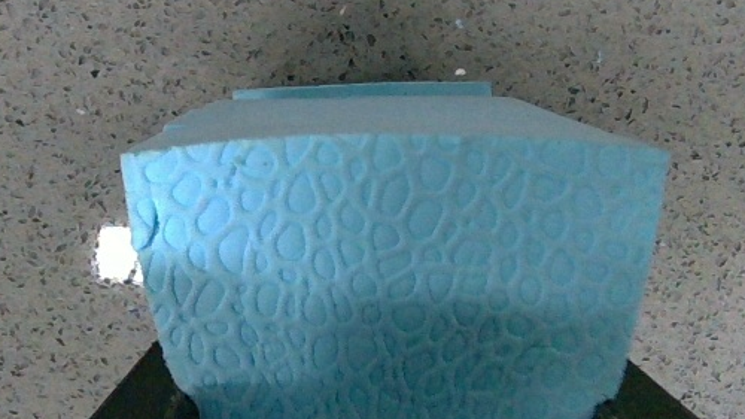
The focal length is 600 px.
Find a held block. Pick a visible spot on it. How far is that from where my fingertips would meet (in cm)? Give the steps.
Where the fingertips would meet: at (363, 308), depth ≈ 10.2 cm
Held block: at (395, 310), depth ≈ 6.9 cm
Ahead = object depth - fingertip depth = 6.9 - 10.2 = -3.3 cm
Right of the fingertips ≈ 0.1 cm
Down from the fingertips ≈ -0.7 cm
Total distance = sqrt(ahead^2 + right^2 + down^2) = sqrt((-3.3)^2 + 0.1^2 + (-0.7)^2) = 3.4 cm
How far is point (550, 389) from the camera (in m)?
0.071
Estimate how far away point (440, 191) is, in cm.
6.6
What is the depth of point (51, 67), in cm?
18.6
